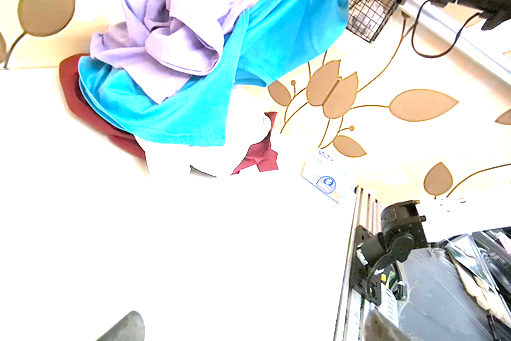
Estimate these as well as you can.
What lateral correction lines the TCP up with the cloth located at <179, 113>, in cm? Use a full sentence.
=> With respect to the gripper tips, the lateral displacement of the cloth located at <179, 113> is 11.3 cm left.
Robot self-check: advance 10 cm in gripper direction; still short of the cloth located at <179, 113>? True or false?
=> True
